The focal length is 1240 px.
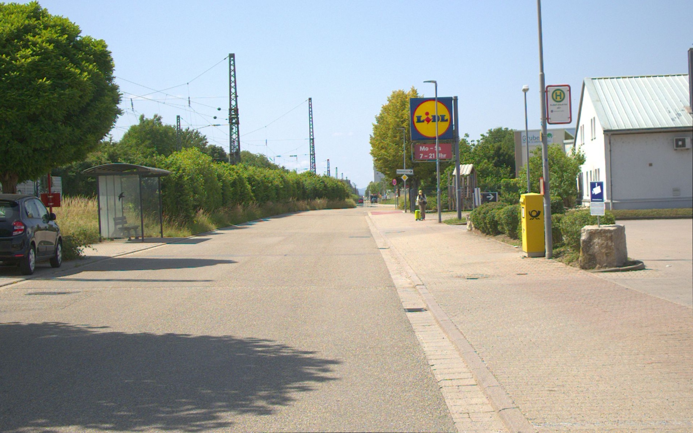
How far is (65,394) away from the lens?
365 inches

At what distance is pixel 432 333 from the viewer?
13.2m

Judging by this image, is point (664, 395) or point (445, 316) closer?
point (664, 395)

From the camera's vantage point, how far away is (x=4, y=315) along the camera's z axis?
15.5m

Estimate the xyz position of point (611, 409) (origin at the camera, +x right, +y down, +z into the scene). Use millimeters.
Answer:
(1801, 1320, 8334)

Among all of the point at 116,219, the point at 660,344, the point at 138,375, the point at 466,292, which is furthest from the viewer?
the point at 116,219

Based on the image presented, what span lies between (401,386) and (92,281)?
12.3 m

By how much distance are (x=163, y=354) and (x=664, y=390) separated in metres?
4.74

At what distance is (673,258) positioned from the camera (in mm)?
23563

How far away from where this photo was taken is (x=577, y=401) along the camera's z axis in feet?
28.3

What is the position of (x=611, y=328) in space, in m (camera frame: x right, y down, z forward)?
(2.81, 1.21, 12.98)

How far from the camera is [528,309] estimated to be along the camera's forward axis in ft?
49.5

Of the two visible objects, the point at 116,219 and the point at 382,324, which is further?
the point at 116,219

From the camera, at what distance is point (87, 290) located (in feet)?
63.3

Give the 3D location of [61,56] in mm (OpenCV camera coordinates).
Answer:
(-6164, -3371, 27009)

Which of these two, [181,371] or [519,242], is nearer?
[181,371]

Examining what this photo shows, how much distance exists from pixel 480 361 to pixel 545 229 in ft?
49.7

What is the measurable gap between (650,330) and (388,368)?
340cm

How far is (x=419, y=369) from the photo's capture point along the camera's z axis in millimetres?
10563

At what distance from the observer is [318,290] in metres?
18.9

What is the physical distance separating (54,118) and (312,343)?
16212 mm

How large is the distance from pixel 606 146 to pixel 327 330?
53.4 m

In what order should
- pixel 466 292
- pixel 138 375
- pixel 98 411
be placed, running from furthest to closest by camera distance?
pixel 466 292
pixel 138 375
pixel 98 411
